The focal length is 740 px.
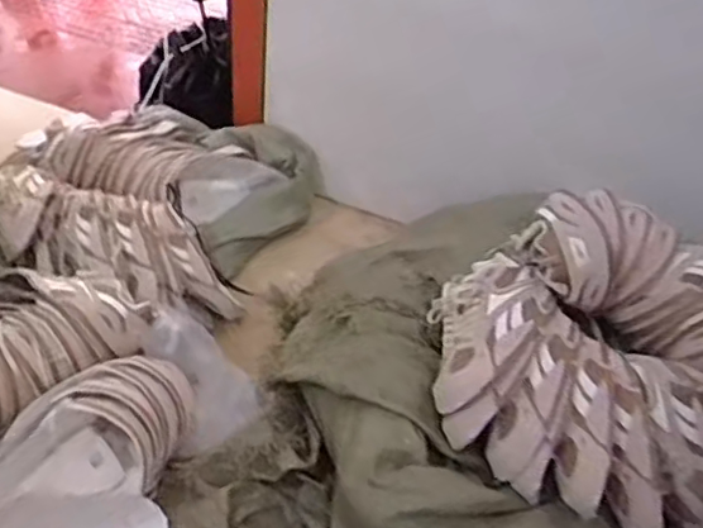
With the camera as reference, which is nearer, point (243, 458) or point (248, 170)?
point (243, 458)

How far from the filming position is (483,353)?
93.1cm

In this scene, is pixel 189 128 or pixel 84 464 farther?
pixel 189 128

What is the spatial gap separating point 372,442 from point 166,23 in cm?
187.6

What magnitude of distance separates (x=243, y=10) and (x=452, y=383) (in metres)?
0.912

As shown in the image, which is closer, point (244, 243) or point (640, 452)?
point (640, 452)

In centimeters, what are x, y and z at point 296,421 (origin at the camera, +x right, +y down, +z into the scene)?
(-8.3, 23.2, 109.0)

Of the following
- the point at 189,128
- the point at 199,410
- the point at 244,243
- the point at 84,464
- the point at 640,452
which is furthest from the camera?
the point at 189,128

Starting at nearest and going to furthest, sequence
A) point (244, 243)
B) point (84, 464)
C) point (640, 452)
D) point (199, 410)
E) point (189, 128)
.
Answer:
point (640, 452) < point (84, 464) < point (199, 410) < point (244, 243) < point (189, 128)

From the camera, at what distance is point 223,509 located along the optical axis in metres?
0.985

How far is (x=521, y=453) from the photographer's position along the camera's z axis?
91.2cm

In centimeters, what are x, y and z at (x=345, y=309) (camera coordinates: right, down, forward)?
(-1.1, 7.0, 114.3)

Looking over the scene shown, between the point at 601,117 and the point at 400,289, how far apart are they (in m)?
0.946

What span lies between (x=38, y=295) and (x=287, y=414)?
1.395 ft

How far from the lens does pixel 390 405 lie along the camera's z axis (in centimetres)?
95.2

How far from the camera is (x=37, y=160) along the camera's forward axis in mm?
1388

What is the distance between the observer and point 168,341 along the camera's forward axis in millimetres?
1161

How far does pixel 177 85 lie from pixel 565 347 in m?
1.112

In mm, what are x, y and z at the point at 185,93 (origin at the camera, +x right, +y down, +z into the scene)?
(-380, -389, 1641)

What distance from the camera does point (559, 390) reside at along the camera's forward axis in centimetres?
92.7

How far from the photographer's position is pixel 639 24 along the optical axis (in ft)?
5.348

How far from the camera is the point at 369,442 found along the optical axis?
923 mm

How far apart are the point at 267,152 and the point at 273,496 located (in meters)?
0.748
